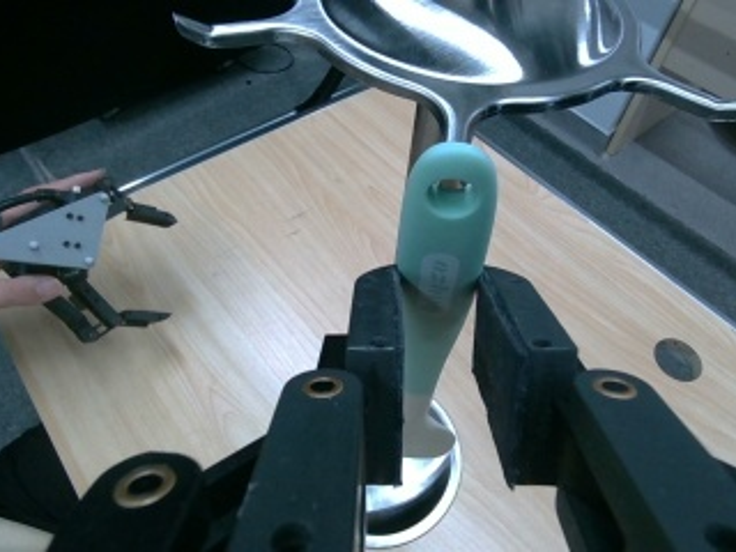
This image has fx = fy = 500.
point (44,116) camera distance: 143 cm
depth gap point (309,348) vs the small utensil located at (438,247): 40 cm
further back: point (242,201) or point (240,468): point (242,201)
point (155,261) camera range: 56 cm
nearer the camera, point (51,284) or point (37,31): point (51,284)
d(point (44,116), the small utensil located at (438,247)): 167 cm
